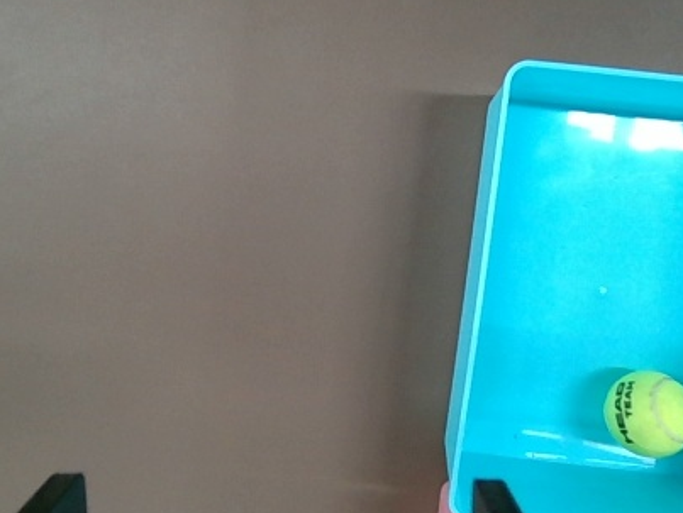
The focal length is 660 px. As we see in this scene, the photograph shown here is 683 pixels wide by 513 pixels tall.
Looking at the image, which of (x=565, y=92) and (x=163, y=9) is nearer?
(x=565, y=92)

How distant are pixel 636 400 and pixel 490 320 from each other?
0.123 m

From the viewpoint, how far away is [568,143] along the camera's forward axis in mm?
524

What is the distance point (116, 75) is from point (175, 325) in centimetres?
21.4

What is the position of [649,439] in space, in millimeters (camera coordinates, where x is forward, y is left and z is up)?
(486, -227, -135)

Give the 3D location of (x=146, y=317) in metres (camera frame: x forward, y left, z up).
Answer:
(0.555, 0.166, -0.052)

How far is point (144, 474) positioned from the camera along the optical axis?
57.0 cm

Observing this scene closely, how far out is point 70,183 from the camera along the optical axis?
1.782 ft

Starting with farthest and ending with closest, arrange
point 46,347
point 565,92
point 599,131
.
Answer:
point 46,347, point 599,131, point 565,92

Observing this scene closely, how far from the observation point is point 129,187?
542mm

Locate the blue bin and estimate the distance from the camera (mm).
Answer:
(473,285), 455 mm

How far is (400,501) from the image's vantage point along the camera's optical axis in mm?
567

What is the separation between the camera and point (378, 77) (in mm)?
528

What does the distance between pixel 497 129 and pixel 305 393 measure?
0.278 metres

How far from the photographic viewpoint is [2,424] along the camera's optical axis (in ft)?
1.864

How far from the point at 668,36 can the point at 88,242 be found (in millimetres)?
500

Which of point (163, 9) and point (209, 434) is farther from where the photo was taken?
point (209, 434)

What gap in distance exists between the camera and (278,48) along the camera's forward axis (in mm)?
527
